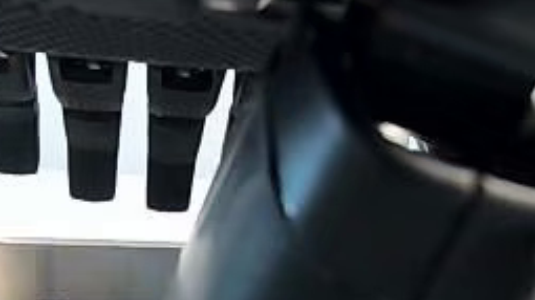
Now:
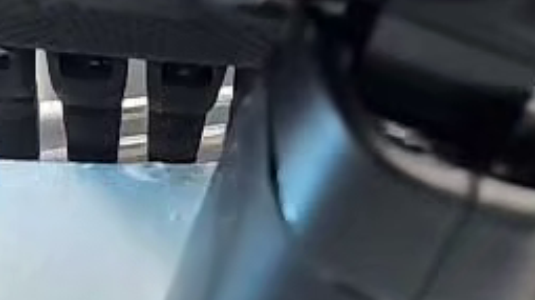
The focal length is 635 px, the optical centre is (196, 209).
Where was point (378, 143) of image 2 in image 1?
on the gripper
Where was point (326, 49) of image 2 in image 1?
on the gripper
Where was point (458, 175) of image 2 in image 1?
on the gripper
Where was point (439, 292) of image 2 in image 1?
on the gripper
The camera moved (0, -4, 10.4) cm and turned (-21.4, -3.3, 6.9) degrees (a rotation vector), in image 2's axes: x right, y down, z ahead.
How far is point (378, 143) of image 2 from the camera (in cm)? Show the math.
Match in image 1: it moves with the camera, so can't triangulate
Depth by eye ≈ 4.7 cm
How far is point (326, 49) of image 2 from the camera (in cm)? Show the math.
Match in image 1: it moves with the camera, so can't triangulate
Depth by eye ≈ 5.5 cm
